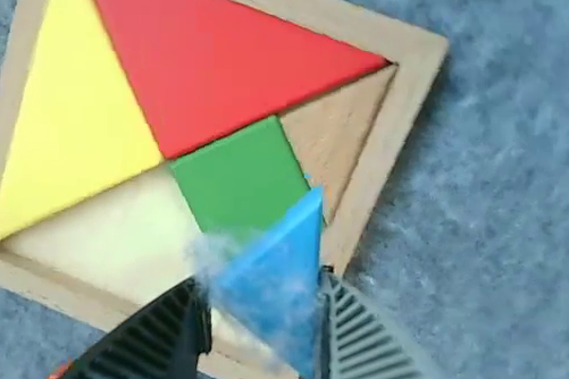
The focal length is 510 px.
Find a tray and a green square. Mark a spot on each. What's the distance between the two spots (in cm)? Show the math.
Tray: pixel (418, 58), depth ≈ 13.7 cm
Green square: pixel (237, 178), depth ≈ 15.3 cm
Gap in the image plane ≈ 5.8 cm
Depth gap = 15.3 - 13.7 = 1.6 cm
Straight-line distance = √(gap in the image plane² + depth gap²) = √(5.8² + 1.6²) = 6.0 cm
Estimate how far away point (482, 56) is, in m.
0.141
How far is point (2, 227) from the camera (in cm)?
17.7
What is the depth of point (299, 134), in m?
0.148
